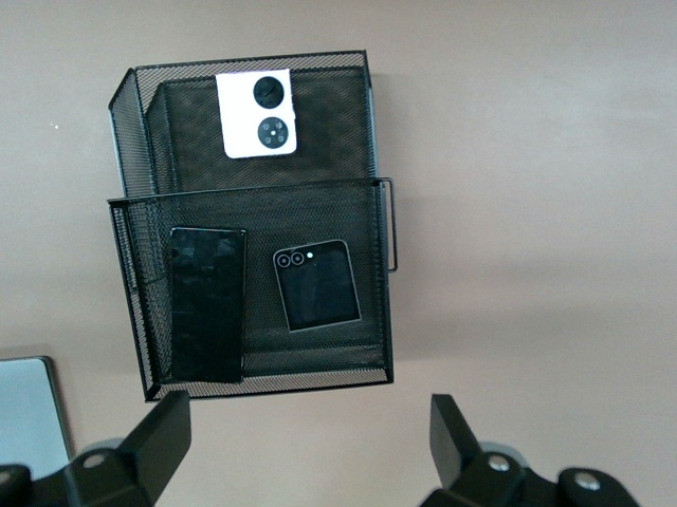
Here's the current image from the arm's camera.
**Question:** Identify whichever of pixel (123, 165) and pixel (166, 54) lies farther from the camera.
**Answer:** pixel (166, 54)

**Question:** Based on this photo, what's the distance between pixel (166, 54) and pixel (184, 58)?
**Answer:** 0.9in

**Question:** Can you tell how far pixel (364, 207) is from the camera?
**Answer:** 20.4in

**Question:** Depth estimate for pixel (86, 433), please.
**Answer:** 22.6in

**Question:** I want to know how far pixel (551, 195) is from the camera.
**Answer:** 20.5in

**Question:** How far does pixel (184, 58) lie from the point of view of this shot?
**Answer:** 19.1in

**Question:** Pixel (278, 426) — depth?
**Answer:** 22.6in

